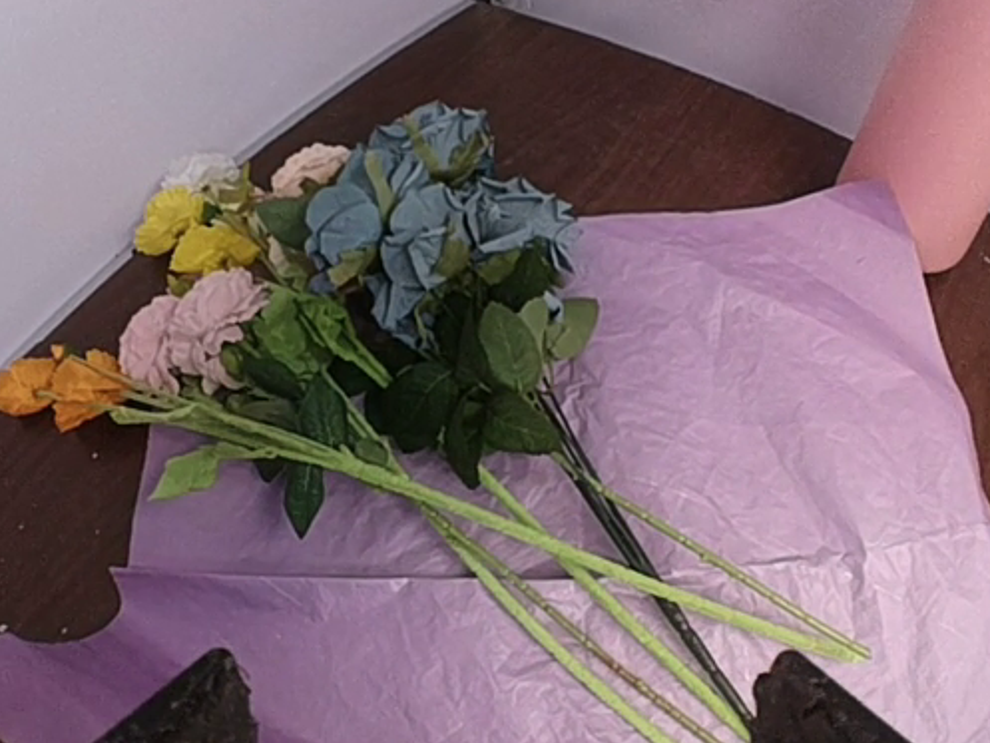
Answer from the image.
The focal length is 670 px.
Prompt: Which way should the gripper drift, right or left, to steer clear of the vase?
Response: Left.

Prompt: Taking error as where the robot ended minus where it should be, in image x increasing rightward: if it should be at the vase but ended at the bouquet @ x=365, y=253, is the error negative or positive?
Response: Negative.

Prompt: In top-left-origin pixel coordinates, would checking whether the y of the bouquet exceeds the y of the vase return true?
Response: Yes.

